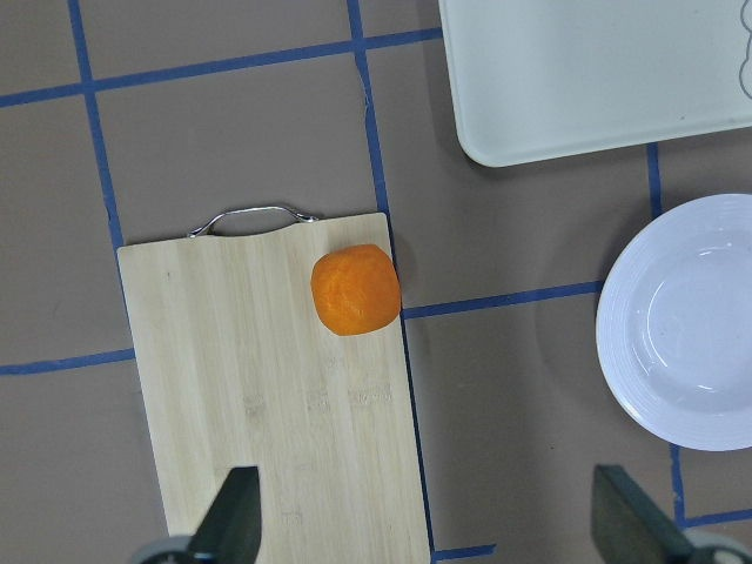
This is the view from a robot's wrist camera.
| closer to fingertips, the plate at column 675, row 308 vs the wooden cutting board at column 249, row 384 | wooden cutting board |
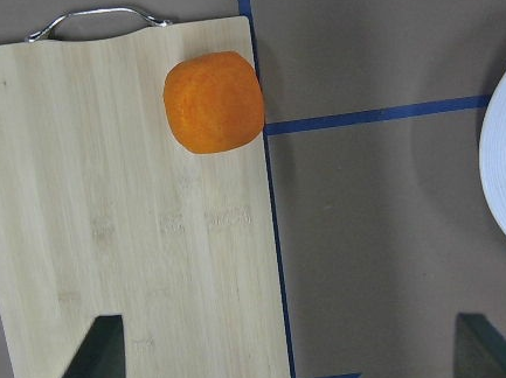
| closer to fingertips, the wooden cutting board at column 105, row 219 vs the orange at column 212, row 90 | orange |
